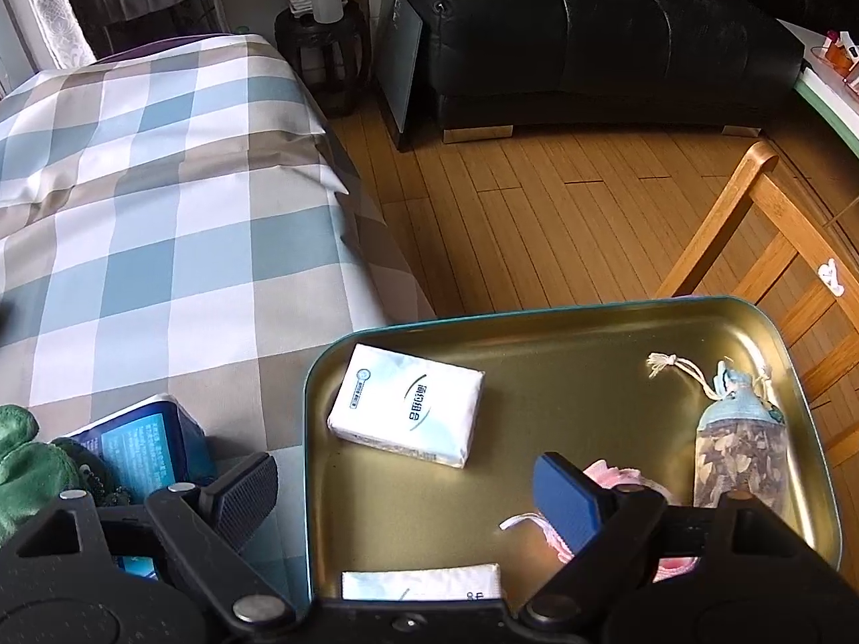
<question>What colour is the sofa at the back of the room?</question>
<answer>The sofa is black.</answer>
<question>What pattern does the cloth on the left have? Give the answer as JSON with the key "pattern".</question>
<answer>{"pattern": "checked"}</answer>
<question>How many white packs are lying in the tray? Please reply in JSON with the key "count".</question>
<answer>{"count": 2}</answer>
<question>Find the true width of the tissue pack at (407, 405).</question>
<answer>Maybe 7.0 centimetres.</answer>
